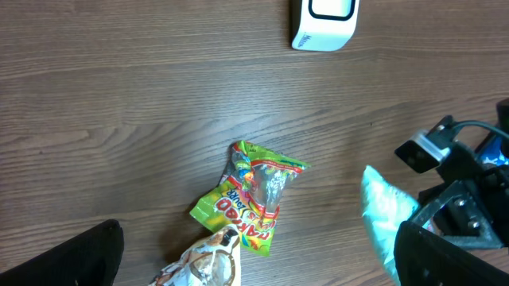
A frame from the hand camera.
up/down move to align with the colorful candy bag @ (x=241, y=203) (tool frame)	Down by 166 mm.
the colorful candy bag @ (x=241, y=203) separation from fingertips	278 mm.
